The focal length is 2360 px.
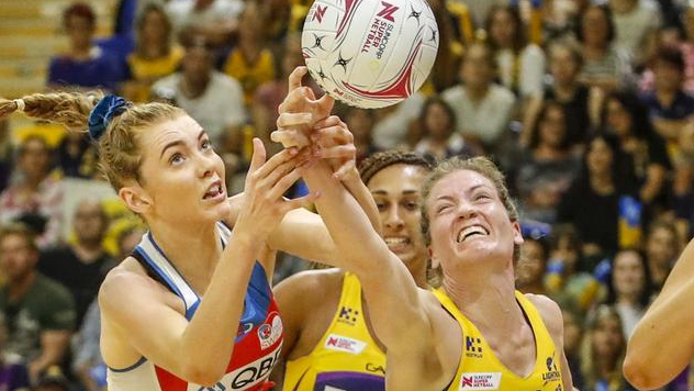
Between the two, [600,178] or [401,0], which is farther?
[600,178]

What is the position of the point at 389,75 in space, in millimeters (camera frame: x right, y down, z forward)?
(109, -311, 6109)

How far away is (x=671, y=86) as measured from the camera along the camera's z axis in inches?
622

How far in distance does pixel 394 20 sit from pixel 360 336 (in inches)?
78.3

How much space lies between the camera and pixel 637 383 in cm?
516

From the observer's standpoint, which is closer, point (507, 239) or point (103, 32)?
point (507, 239)

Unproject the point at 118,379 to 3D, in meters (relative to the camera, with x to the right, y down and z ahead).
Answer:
(-0.67, 0.54, 6.88)

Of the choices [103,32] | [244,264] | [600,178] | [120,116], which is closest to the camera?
[244,264]

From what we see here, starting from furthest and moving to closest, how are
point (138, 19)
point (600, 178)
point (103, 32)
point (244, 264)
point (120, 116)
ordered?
point (103, 32) → point (138, 19) → point (600, 178) → point (120, 116) → point (244, 264)

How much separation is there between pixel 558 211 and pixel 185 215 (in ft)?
27.6

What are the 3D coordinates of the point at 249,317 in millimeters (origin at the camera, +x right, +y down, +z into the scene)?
(-277, 349, 6731)

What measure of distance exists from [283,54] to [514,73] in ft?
6.38

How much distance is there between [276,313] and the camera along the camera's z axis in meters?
7.02

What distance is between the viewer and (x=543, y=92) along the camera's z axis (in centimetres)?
1633

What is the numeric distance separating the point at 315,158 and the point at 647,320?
1.28m

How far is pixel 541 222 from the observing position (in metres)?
15.1

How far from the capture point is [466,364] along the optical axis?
22.1ft

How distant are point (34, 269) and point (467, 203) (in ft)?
29.4

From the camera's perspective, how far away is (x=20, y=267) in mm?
15666

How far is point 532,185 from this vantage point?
1548 cm

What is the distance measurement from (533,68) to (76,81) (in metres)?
3.89

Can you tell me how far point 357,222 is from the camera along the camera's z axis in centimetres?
619

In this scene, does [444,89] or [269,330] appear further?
[444,89]
